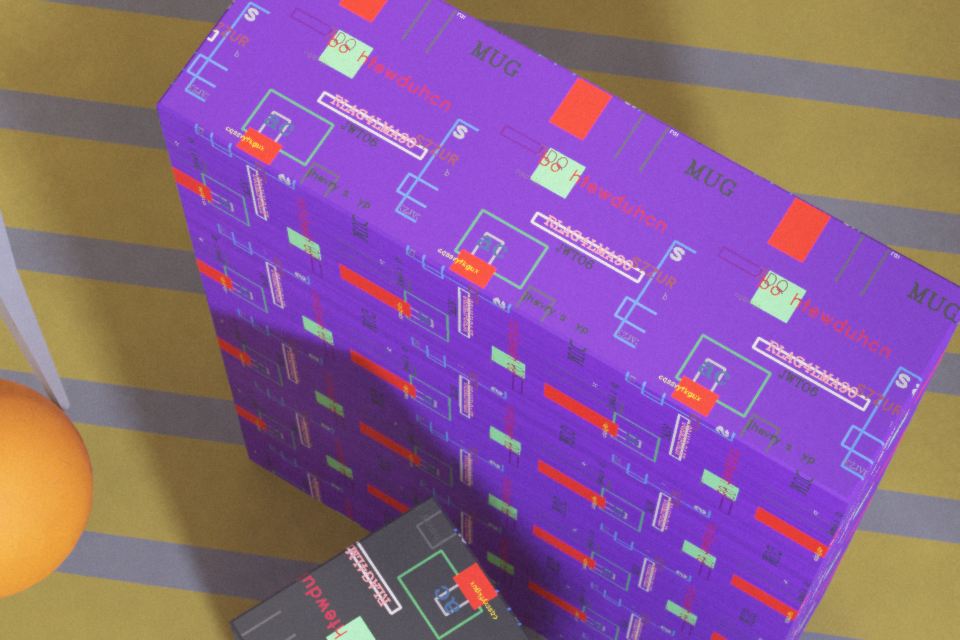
viewer distance to point column 906, row 529 = 859 mm
point column 481, row 288 or point column 370, row 473 farther away = Point column 370, row 473
point column 248, row 230 camera distance = 653 mm
point column 207, row 85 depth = 612 mm
point column 751, row 622 camera range = 696 mm
point column 7, row 340 depth (from camera) = 883 mm
